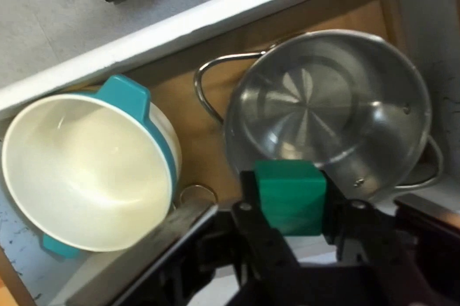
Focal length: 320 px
The width of the green block at (293, 202) is 2.9 centimetres.
The picture puts the cream pot at (85, 175) at a depth of 29.7 centimetres.
distance from the empty steel pot at (321, 100) to the cream pot at (85, 175) is roughly 21.9 centimetres
